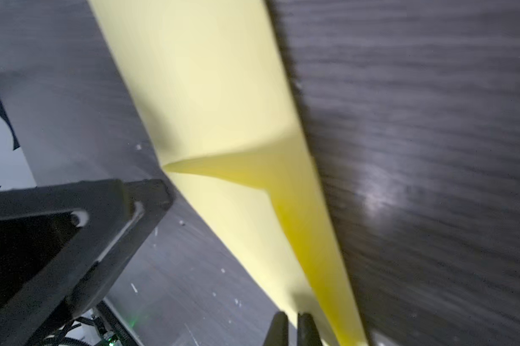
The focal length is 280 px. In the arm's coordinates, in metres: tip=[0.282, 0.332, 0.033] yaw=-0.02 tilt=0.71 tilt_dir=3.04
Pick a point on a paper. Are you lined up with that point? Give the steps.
Paper: at (191, 61)
Where the gripper would land, going straight down: (314, 301)
Gap right in the picture ≈ -0.043 m
Gap up in the picture ≈ 0.075 m
Picture right, in the arm's axes = (cos(yaw), sin(yaw)) = (cos(-0.02), sin(-0.02)) = (1.000, -0.020)
Picture up, in the arm's axes = (-sin(yaw), cos(yaw)) = (0.020, 1.000)
Move = gap right × picture right + gap up × picture up = -0.043 × (1.000, -0.020) + 0.075 × (0.020, 1.000) = (-0.041, 0.076) m
Target = tip + move = (0.282, 0.332) + (-0.041, 0.076) = (0.241, 0.408) m
Length of the move = √((-0.041)² + 0.076²) = 0.086 m
Lined up (within 0.02 m)? 0.086 ≥ 0.02, so no
